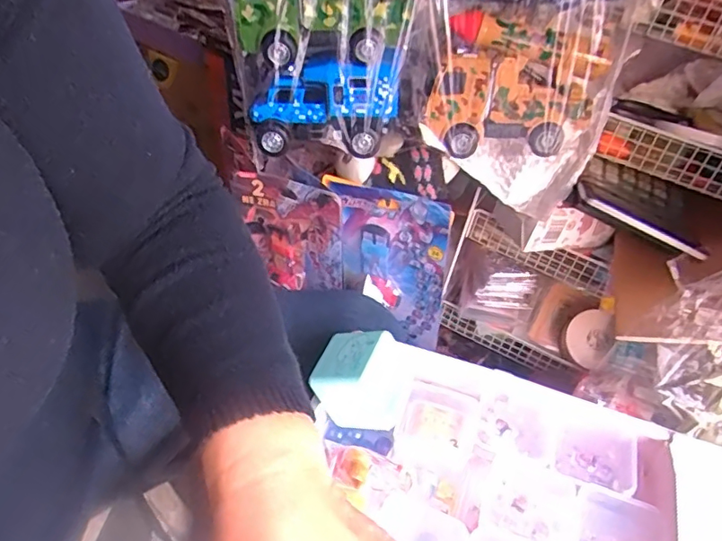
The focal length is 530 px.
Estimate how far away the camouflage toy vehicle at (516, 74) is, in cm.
47.9
